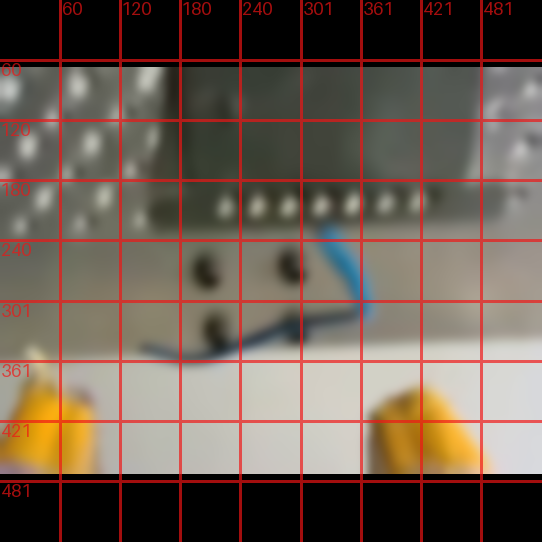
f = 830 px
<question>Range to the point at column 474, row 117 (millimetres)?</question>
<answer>251</answer>
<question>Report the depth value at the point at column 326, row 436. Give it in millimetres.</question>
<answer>769</answer>
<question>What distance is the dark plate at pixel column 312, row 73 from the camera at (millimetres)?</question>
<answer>240</answer>
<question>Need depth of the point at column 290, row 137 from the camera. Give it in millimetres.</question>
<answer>253</answer>
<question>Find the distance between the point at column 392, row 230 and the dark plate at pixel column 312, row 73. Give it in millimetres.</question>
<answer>64</answer>
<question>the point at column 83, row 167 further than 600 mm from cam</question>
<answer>no</answer>
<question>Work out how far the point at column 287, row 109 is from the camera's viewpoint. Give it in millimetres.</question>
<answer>247</answer>
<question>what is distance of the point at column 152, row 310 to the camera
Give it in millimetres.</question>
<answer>298</answer>
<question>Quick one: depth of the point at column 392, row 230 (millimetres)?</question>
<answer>277</answer>
